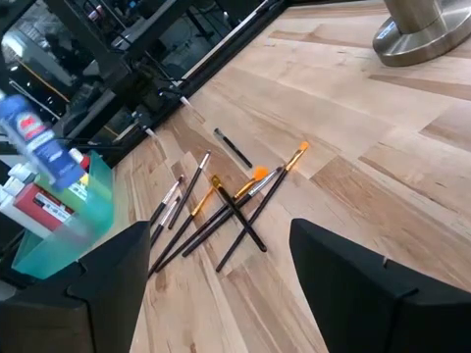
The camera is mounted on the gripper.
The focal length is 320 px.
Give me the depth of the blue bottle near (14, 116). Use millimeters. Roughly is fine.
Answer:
about 418 mm
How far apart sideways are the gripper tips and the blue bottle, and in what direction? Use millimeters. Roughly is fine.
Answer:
252 mm left
